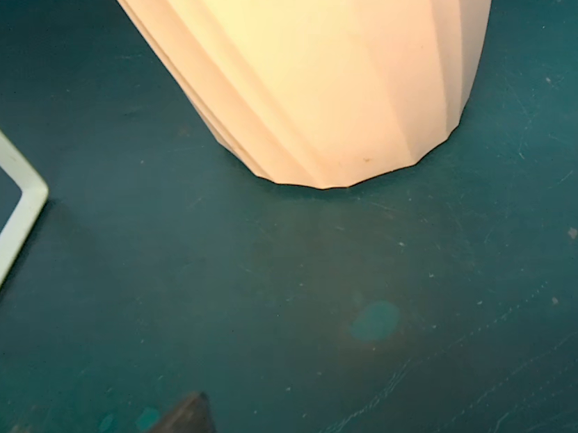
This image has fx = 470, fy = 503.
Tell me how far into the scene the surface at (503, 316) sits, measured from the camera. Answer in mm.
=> Estimated at 184 millimetres.
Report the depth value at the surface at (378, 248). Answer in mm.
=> 218 millimetres.
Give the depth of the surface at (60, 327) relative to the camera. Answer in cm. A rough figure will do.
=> Depth: 23 centimetres.
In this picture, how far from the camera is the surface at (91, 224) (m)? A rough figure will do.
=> It's 0.27 metres away.
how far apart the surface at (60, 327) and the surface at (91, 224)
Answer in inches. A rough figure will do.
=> I get 2 inches.
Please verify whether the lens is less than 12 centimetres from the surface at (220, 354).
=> no
